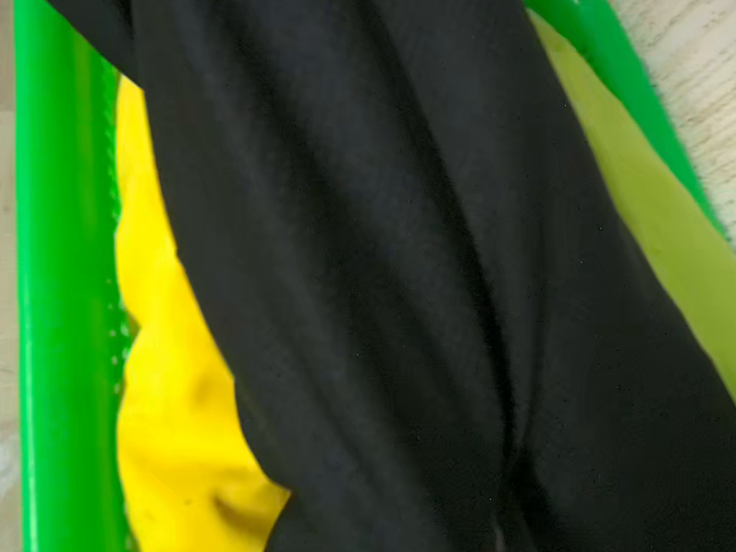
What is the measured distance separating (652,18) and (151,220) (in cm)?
25.6

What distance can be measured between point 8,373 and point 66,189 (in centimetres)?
10.5

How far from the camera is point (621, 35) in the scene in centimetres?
25.9

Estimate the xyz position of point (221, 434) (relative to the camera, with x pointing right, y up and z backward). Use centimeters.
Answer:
(-3.3, -3.4, -13.4)

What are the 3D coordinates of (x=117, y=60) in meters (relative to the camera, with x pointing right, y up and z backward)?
(-0.069, 0.057, -0.152)

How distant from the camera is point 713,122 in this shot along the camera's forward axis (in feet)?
0.74

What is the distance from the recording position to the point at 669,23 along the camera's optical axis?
0.779ft

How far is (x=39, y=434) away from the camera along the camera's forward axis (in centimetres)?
13.7

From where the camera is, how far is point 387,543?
0.07m

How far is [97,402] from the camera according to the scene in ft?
0.48

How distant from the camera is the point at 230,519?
130 mm

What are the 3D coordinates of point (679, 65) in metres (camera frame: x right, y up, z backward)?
(0.159, 0.100, -0.237)

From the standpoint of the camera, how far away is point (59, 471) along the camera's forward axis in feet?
0.45

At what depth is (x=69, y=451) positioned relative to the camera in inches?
5.46
